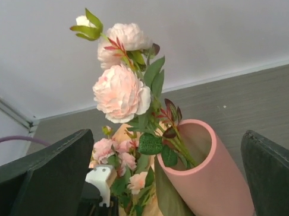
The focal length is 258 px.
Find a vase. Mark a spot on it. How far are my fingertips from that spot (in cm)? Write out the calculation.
Where the fingertips would meet: pixel (164, 136), depth ≈ 14.9 cm
Vase: pixel (219, 191), depth ≈ 37.4 cm
Forward = object depth - fingertip depth = 37.4 - 14.9 = 22.5 cm
Right of the fingertips ≈ 7.5 cm
Down from the fingertips ≈ 10.8 cm
Total distance = √(forward² + right² + down²) = √(22.5² + 7.5² + 10.8²) = 26.1 cm
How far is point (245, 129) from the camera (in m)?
0.65
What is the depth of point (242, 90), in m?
0.73
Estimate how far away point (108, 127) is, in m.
0.78
